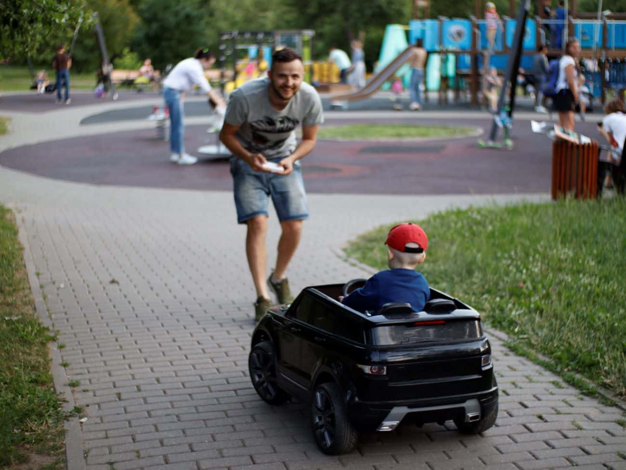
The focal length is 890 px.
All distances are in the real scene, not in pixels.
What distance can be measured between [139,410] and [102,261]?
401 centimetres

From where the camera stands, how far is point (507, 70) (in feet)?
56.1

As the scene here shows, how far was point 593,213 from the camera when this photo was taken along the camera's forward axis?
368 inches

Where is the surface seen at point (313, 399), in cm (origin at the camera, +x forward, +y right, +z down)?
(441, 0, 82)

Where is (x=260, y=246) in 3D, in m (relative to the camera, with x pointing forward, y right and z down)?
(6.79, -0.40, 0.08)

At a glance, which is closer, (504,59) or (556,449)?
(556,449)

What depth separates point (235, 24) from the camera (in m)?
63.2

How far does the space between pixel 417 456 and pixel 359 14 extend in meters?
56.1

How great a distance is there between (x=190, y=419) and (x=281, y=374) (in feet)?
1.81

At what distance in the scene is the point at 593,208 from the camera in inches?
384

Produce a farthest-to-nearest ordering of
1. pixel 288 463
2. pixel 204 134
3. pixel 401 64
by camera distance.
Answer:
pixel 401 64 > pixel 204 134 > pixel 288 463

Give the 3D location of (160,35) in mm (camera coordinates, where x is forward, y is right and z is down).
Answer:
(52469, -9014, -11762)

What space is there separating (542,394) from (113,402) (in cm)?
252

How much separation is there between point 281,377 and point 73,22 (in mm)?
3421

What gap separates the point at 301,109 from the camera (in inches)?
259

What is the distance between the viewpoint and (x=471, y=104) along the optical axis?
31.9 m

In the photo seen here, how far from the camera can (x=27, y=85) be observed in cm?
3134

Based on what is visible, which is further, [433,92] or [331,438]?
[433,92]

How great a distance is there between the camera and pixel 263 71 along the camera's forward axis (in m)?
32.3

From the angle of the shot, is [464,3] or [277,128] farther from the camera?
[464,3]

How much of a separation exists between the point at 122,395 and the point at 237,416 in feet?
2.54

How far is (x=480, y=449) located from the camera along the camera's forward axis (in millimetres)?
4410

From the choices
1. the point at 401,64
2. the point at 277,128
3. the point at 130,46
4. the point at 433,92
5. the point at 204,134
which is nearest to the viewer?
the point at 277,128
